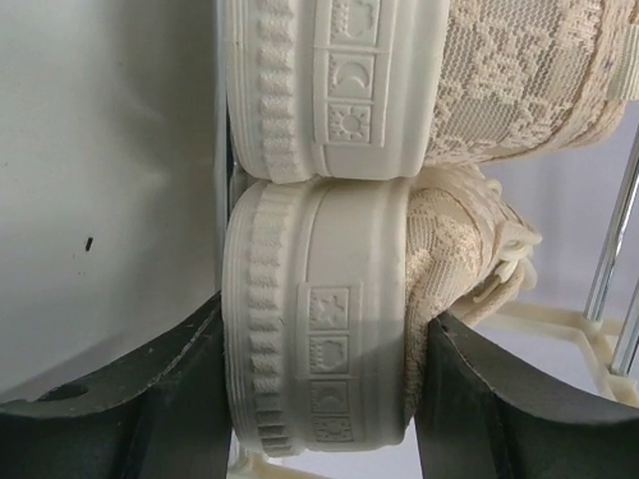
Range to pixel (x=409, y=340) (cm)? A rough figure will do.
That's 11 centimetres.
Compute the norm of the vector from pixel (x=520, y=256) to pixel (x=9, y=190). In cm, please. A rough figure will do.
About 13 centimetres.
What depth does the camera see pixel (x=9, y=190) at (cm)? A rough figure will do.
10 centimetres from the camera.
